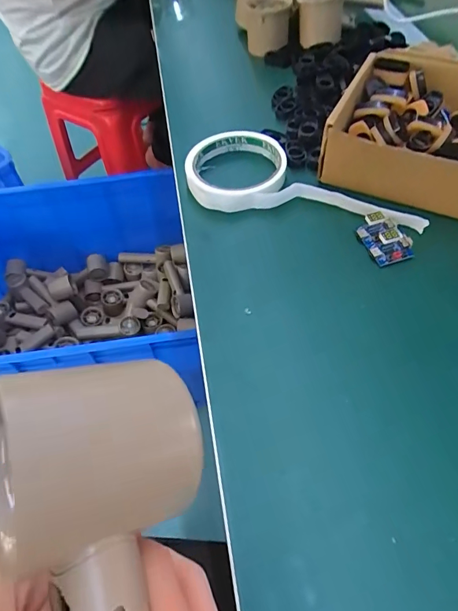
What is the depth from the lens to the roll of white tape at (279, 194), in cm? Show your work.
Opposite edges: (191, 193), (428, 220)
Actual size across the line of sight ≈ 21.4 cm
Size in the image = √((428 - 191)² + (220 - 193)²) = 239 px
Focal length ≈ 410 px
Depth = focal length · actual size / size in the image = 410 · 21.4 / 239 = 36.7 cm
